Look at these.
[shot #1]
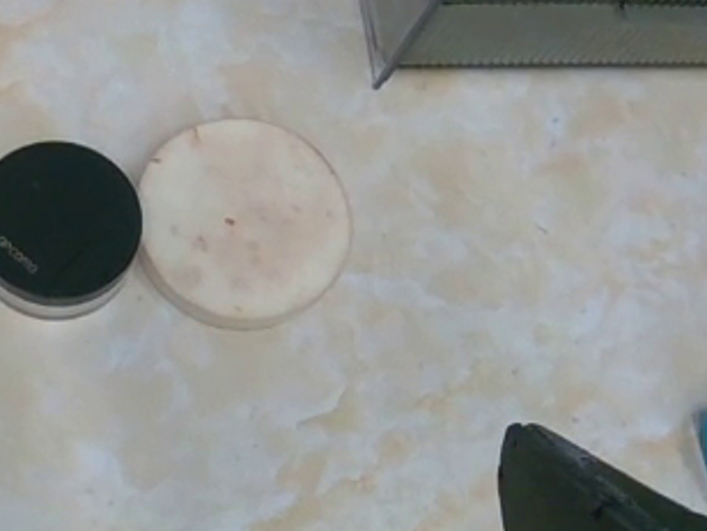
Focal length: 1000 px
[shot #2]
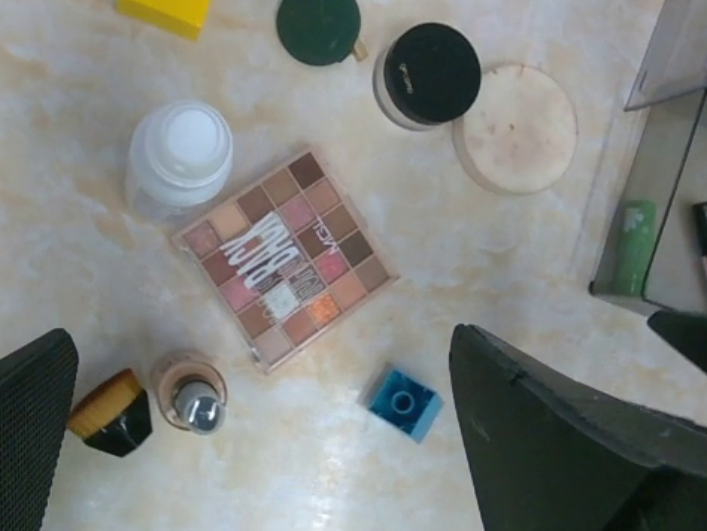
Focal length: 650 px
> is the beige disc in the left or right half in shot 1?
Left.
